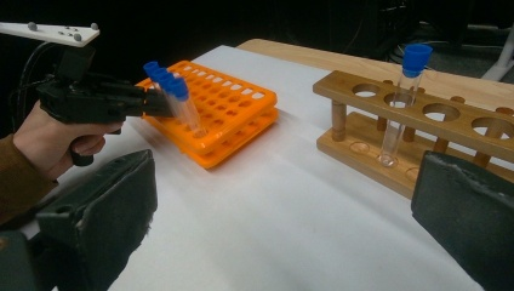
### Scanning the photo from left to right, which object comes up first: the test tube @ (173, 86) or the blue cap @ (418, 51)?
The test tube.

### To pass between the test tube @ (173, 86) and the blue cap @ (418, 51) without going around either, which side of the test tube @ (173, 86) should the fingers skim past, right or left?
Right.

